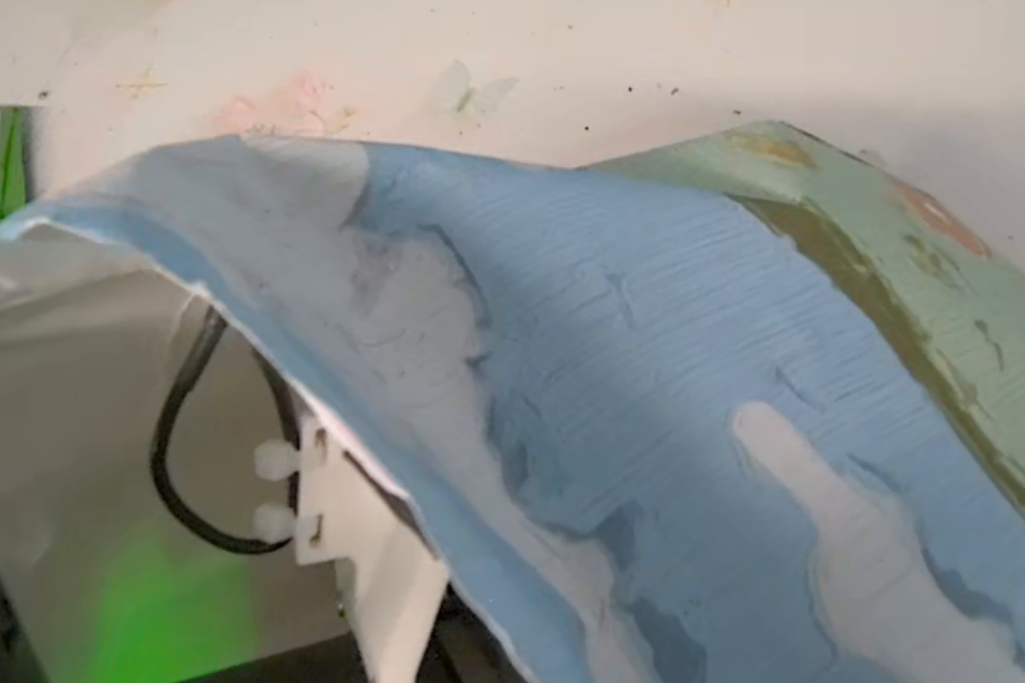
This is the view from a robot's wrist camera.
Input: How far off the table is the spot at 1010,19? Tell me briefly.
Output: It's 0 mm up.
